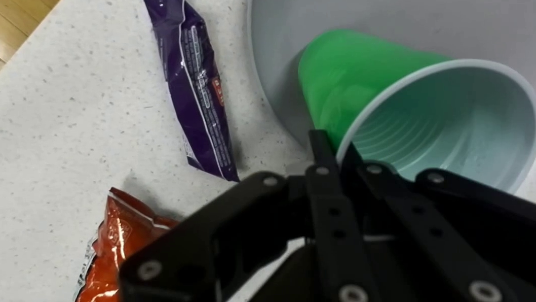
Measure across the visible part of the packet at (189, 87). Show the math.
Actual size ≈ 3.5 cm
Opposite edges: (170, 93), (219, 80)
Size in the image = sqrt((219 - 170)^2 + (93 - 80)^2) = 51 px
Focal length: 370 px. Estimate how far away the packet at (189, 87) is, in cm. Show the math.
Distance = focal length * actual size / size in the image = 370 * 3.5 / 51 = 25.4 cm
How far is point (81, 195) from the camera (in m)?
0.312
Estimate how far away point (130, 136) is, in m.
0.290
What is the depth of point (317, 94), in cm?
19.5
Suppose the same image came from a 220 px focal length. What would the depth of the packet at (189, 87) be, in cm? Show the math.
Distance = focal length * actual size / size in the image = 220 * 3.5 / 51 = 15.1 cm
